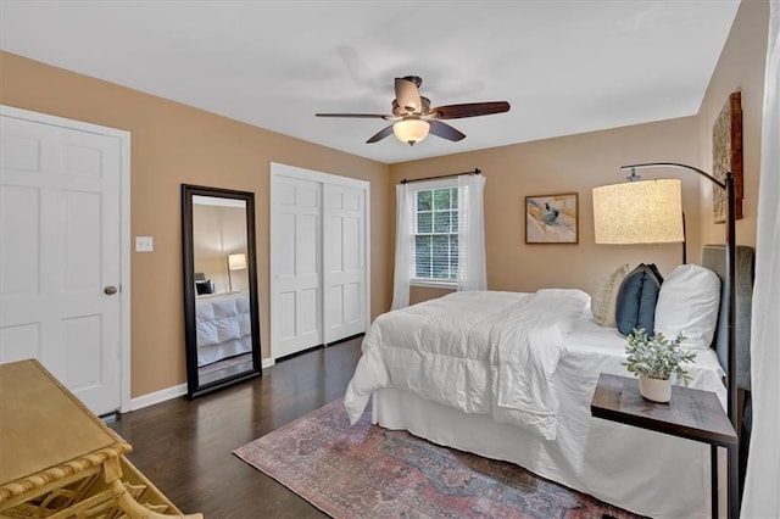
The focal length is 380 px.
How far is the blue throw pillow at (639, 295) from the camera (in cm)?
208.8
